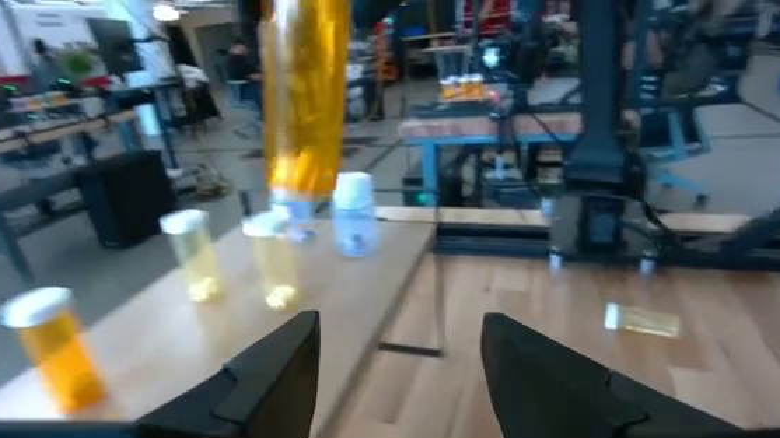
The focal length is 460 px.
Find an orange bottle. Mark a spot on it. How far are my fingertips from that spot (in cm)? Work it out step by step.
Where the fingertips would meet: pixel (410, 334), depth ≈ 11.0 cm
Orange bottle: pixel (58, 349), depth ≈ 22.8 cm
Ahead = object depth − fingertip depth = 22.8 − 11.0 = 11.8 cm
Right of the fingertips ≈ -16.8 cm
Down from the fingertips ≈ 2.9 cm
Total distance = √(ahead² + right² + down²) = √(11.8² + (-16.8)² + 2.9²) = 20.7 cm
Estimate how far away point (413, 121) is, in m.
1.69
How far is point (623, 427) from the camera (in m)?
0.06
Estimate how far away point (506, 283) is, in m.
0.59
